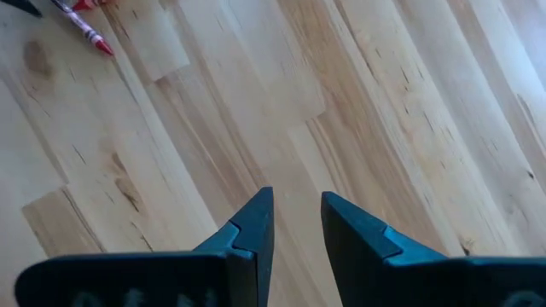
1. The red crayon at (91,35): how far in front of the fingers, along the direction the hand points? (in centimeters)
about 14.3 centimeters
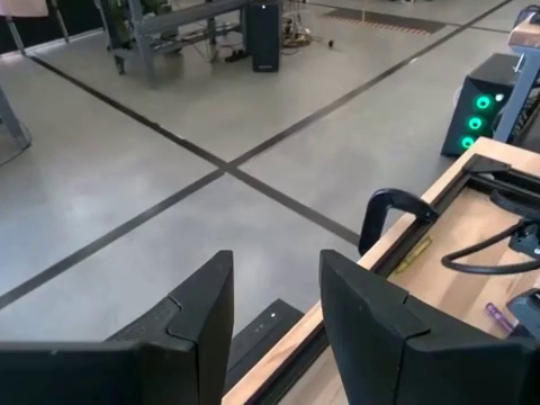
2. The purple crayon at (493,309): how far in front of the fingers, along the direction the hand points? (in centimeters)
about 27.2 centimeters
